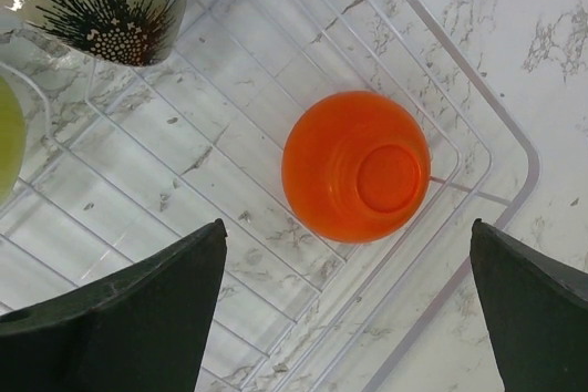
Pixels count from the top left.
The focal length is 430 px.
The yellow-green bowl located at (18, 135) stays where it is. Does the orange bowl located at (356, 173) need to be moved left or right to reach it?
Left.
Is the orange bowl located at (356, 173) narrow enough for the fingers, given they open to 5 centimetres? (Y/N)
N.
